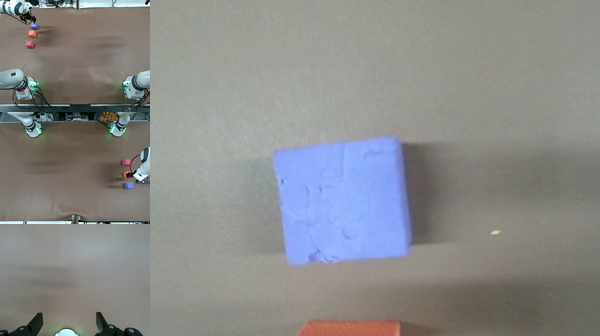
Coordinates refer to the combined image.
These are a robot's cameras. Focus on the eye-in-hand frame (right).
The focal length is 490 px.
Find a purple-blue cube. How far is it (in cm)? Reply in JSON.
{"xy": [342, 200], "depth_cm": 23.8}
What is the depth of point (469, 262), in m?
0.296
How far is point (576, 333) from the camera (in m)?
0.297
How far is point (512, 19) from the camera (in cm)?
27.2
